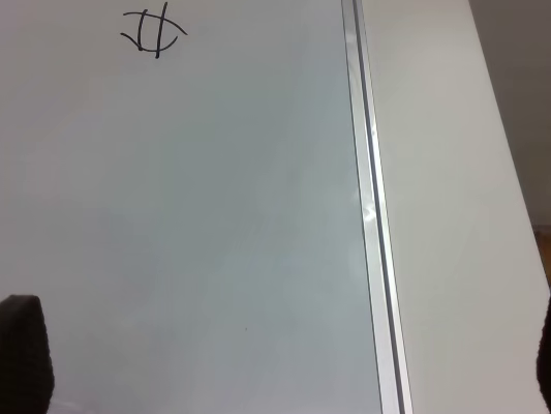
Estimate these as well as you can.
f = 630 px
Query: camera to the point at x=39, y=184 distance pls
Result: 420 mm.
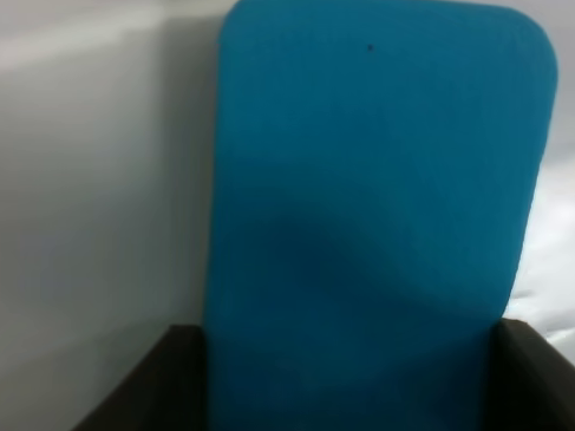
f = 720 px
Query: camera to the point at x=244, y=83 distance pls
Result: 99 mm.
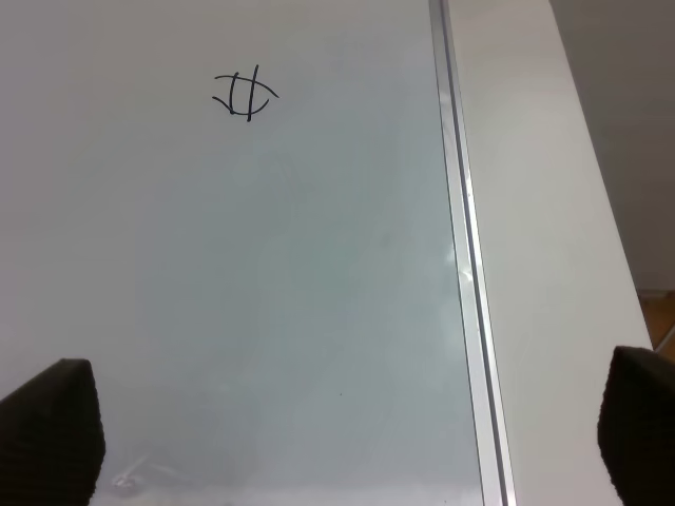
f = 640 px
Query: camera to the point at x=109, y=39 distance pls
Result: 554 mm.
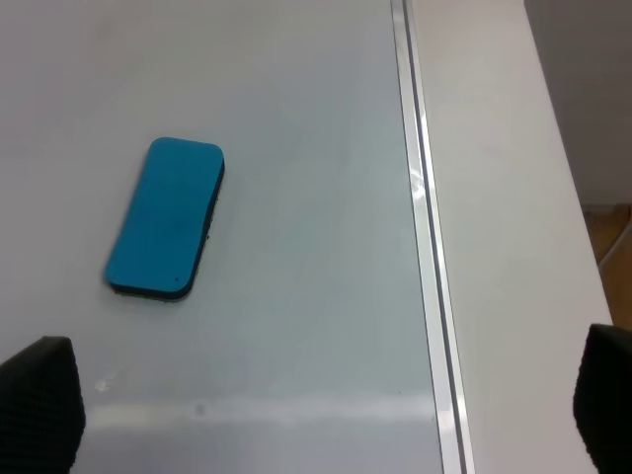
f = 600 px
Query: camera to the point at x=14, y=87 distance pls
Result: 455 mm.
